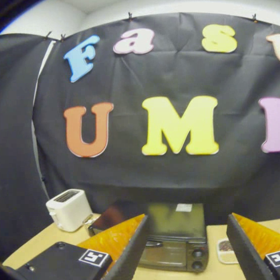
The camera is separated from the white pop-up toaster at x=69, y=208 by 604 mm.
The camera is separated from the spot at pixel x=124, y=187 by 771 mm.
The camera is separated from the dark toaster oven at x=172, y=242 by 307 mm.
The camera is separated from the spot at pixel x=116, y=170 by 791 mm.
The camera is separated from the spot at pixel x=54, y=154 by 886 mm.
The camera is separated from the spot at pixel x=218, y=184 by 641 mm.
